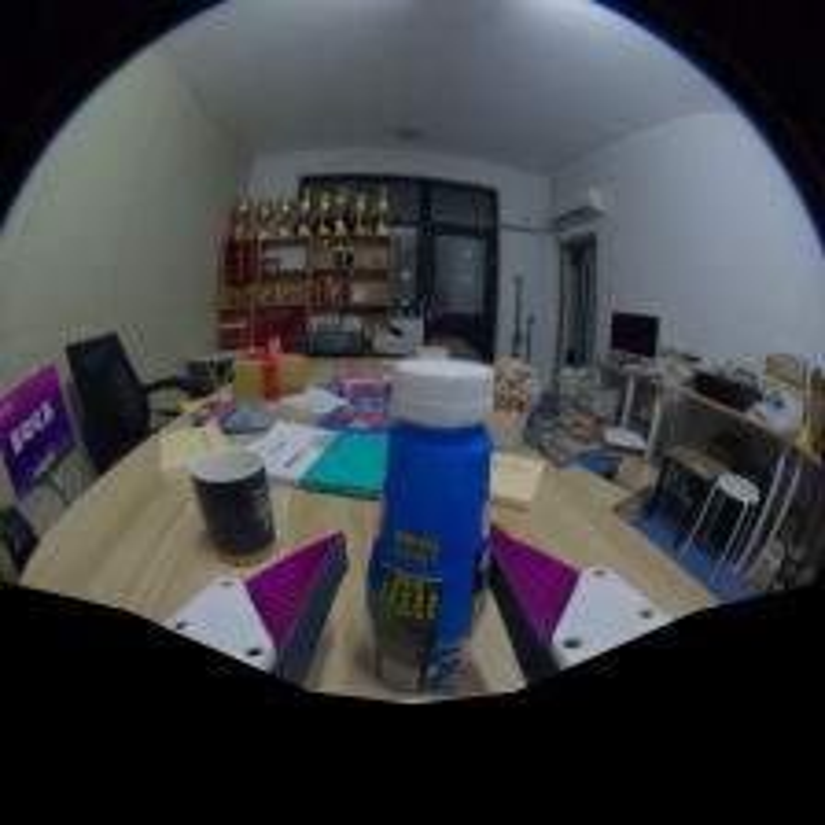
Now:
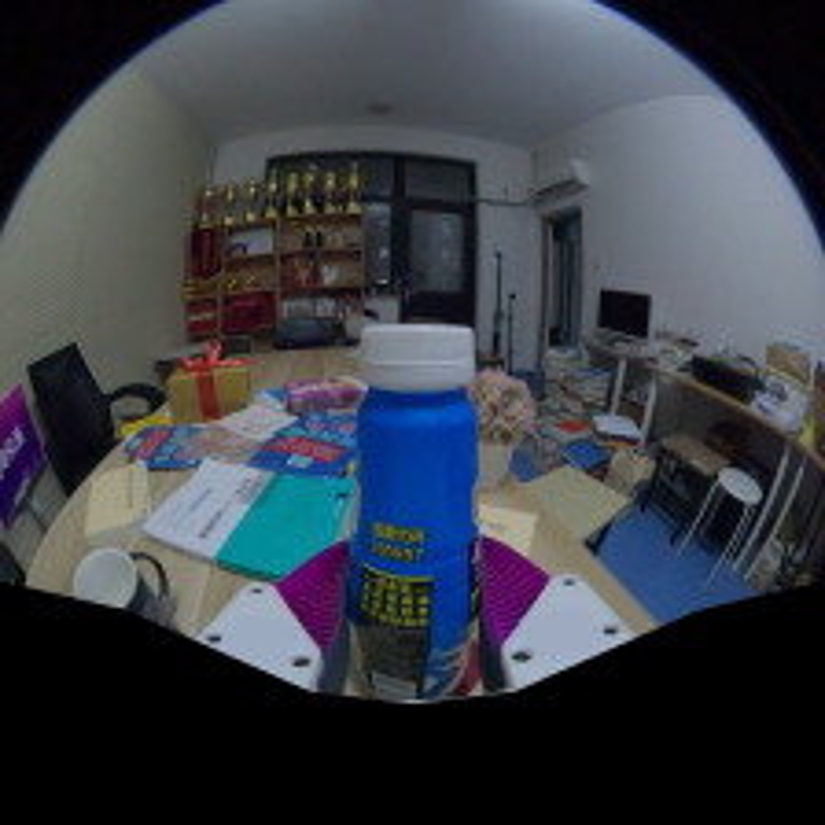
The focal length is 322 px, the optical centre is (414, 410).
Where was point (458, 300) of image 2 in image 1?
[478, 322]
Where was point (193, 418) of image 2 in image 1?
[254, 398]
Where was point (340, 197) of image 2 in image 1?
[370, 219]
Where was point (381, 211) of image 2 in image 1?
[407, 234]
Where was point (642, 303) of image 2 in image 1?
[651, 325]
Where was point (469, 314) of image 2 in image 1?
[489, 336]
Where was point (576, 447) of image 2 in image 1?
[586, 457]
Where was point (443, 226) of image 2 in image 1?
[465, 251]
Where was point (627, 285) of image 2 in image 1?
[638, 308]
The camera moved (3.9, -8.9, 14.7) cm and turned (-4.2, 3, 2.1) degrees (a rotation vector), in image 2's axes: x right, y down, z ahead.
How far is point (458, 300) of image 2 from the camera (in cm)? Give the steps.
In image 1: (478, 322)
Lens distortion: small
Corrected for the turn = (478, 322) rotated by (4.2, -3, -2.1) degrees = (458, 295)
Parallax in y = 295 - 300 = -5 px, too small to triangulate
Depth by eye ≈ 345.8 cm
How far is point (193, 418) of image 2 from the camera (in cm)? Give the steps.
In image 1: (254, 398)
Lens distortion: too large to triangulate
Depth by eye ≈ 61.1 cm
